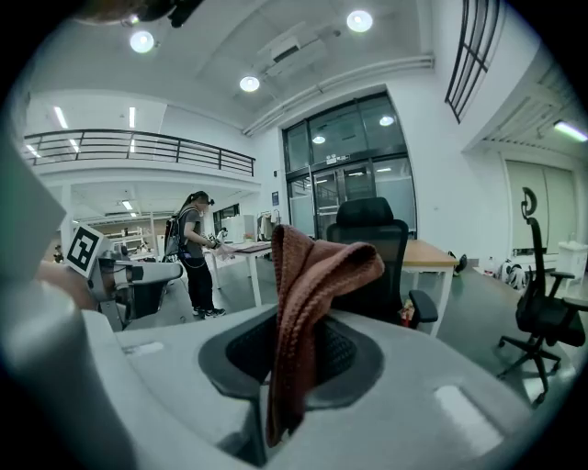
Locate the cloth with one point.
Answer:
(311, 276)

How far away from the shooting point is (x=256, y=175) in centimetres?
463.9

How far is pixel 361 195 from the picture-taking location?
3.138 m

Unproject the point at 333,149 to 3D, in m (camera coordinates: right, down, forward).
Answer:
(1.064, -2.424, 3.391)

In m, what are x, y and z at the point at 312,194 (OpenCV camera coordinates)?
(0.494, -1.211, 3.810)

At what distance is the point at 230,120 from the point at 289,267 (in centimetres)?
557.4

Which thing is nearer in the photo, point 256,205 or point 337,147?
point 337,147

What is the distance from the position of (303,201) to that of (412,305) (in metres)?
3.613

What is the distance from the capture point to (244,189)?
4224 mm

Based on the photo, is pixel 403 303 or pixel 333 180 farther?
pixel 333 180

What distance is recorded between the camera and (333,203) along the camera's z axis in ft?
11.688

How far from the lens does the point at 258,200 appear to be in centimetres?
470.3

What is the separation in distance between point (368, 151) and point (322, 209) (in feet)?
6.345

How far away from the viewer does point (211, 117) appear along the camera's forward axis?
3118mm

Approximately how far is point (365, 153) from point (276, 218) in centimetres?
296.3

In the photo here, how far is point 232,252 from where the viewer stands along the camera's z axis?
164.1 cm

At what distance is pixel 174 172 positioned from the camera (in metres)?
2.490
